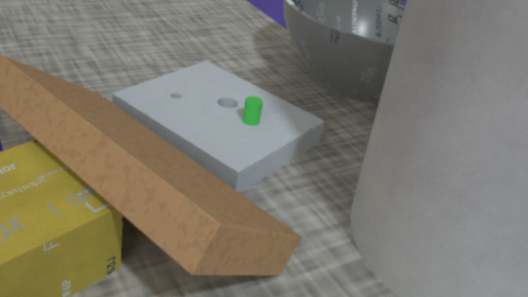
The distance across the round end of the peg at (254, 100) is 11 mm.
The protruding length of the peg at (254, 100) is 14 mm.
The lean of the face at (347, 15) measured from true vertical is 30 deg.
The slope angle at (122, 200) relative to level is 56 deg.
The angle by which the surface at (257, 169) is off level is 90 deg.
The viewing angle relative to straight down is 57 deg.
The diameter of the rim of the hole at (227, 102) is 13 mm.
